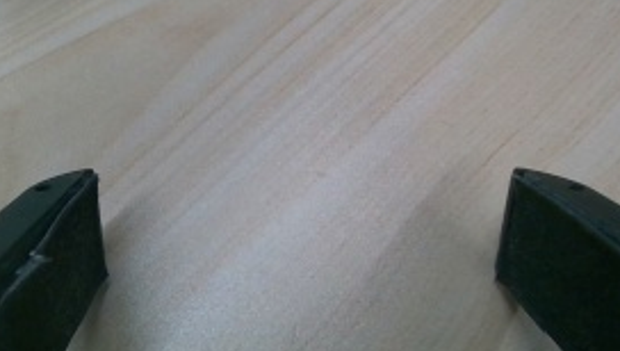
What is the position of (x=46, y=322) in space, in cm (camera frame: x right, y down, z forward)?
(-3.8, 2.1, 6.8)

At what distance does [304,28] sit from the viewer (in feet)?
0.445

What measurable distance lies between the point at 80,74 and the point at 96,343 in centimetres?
6.8

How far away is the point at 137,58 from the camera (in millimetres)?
126

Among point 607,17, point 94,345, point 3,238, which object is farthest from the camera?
point 607,17

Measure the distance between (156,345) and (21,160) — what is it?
5.4 centimetres

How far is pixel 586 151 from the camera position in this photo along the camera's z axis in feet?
0.414

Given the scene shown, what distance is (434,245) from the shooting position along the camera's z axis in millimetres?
112

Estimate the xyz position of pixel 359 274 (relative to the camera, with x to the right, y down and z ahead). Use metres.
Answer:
(0.010, 0.021, 0.107)

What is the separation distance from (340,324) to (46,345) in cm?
5.6

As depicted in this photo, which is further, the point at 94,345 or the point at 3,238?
the point at 94,345

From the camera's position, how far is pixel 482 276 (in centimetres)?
11.0

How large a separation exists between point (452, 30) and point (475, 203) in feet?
0.170

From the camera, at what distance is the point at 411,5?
0.143 m

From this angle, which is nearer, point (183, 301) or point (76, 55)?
point (183, 301)

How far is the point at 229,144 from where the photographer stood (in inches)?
4.62

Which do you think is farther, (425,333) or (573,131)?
(573,131)

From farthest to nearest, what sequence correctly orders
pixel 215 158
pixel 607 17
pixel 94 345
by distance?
pixel 607 17
pixel 215 158
pixel 94 345

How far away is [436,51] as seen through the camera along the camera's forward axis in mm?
137

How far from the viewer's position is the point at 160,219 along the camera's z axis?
0.107m

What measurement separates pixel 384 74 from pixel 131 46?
6.7cm

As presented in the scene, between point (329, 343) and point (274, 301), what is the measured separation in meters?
0.013

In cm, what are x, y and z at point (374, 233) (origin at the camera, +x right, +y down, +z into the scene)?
(1.4, 1.3, 11.2)
